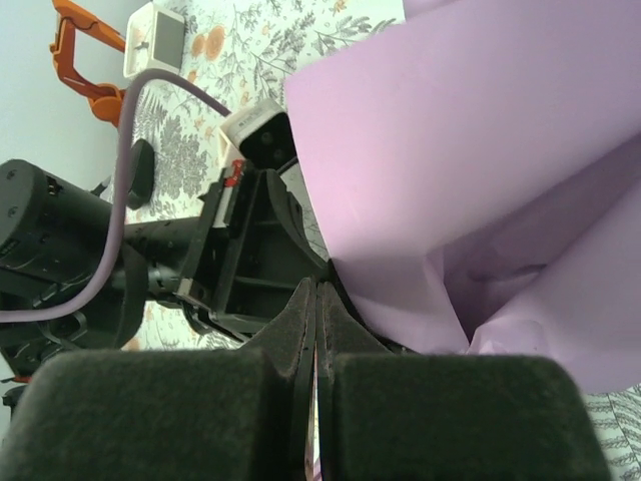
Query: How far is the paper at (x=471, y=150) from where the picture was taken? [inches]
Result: 5.5 in
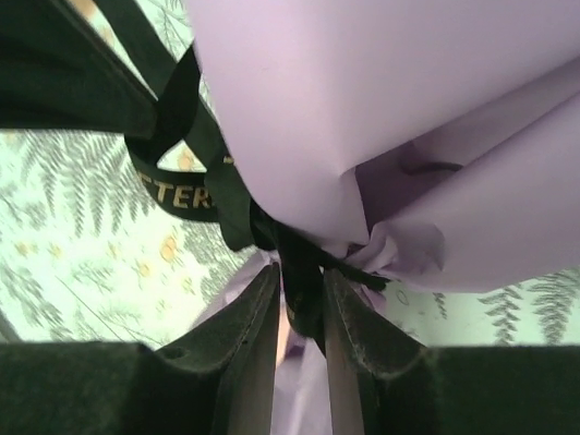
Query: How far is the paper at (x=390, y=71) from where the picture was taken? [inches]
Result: 4.2 in
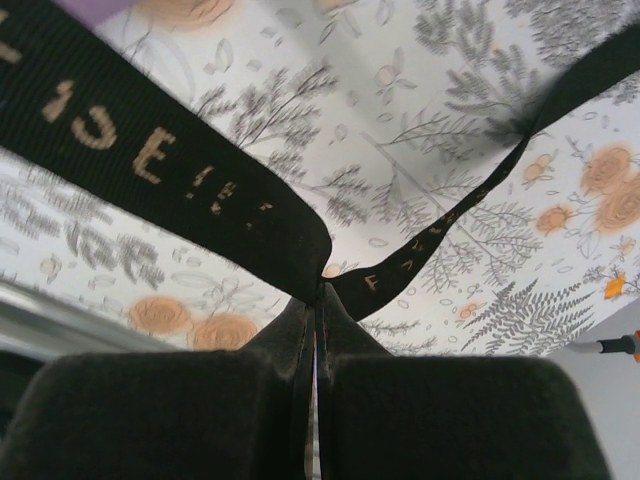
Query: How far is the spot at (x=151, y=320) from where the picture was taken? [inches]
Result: 8.2 in
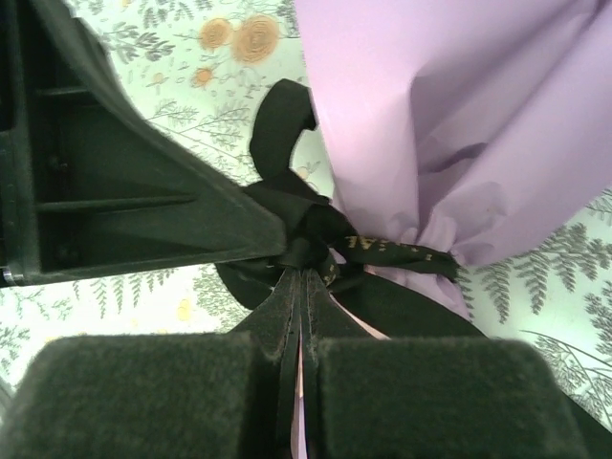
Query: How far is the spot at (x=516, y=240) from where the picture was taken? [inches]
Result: 7.2 in
